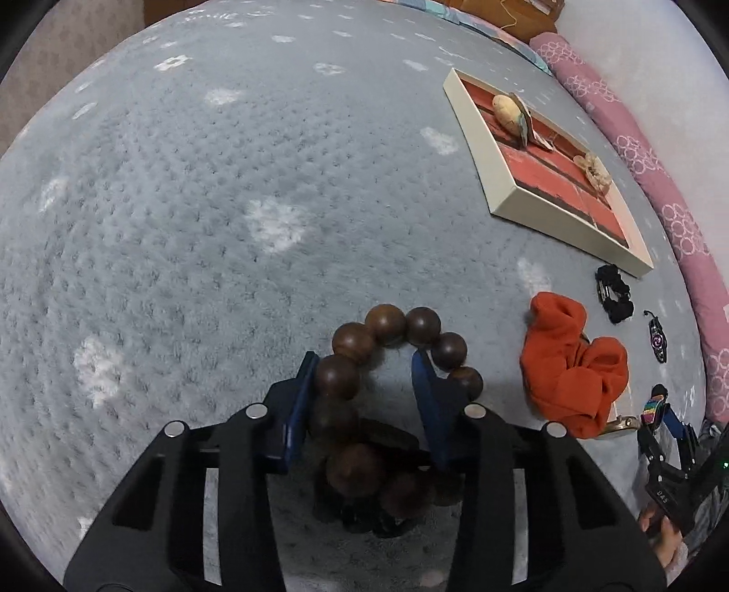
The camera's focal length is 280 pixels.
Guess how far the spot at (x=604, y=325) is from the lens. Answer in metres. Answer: 0.202 m
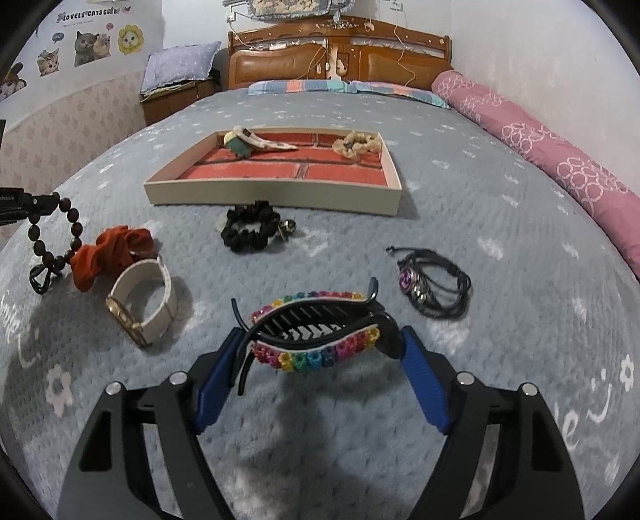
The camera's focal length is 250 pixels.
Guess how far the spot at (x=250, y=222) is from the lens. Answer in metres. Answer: 0.250 m
